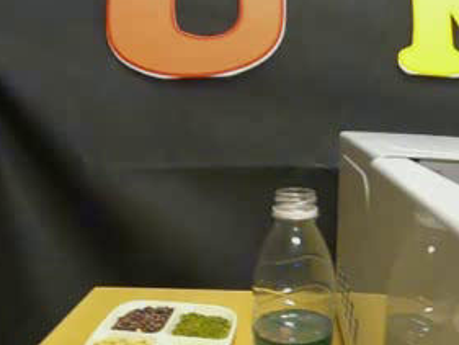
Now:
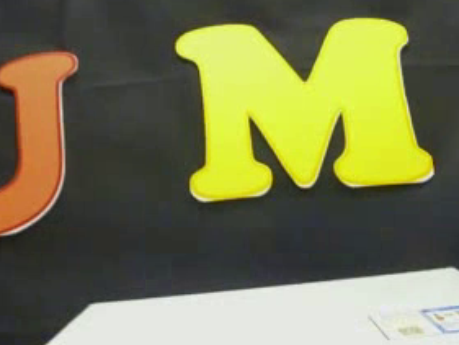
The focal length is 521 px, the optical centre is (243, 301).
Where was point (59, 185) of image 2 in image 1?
[279, 39]
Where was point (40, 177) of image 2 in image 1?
[260, 29]
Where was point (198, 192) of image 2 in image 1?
[405, 65]
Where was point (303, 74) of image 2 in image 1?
out of view
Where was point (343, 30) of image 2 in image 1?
out of view
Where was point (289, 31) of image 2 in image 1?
out of view
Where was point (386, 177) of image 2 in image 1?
out of view
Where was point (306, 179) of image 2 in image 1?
out of view
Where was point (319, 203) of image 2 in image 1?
out of view
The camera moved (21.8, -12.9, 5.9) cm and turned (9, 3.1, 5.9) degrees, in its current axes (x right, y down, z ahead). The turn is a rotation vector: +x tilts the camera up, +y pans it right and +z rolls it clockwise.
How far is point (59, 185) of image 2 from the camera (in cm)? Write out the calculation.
Match in image 1: (279, 39)
Lens distortion: too large to triangulate
Depth by eye ≈ 63.7 cm
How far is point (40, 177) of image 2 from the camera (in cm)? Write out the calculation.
Match in image 1: (260, 29)
Lens distortion: too large to triangulate
Depth by eye ≈ 63.2 cm
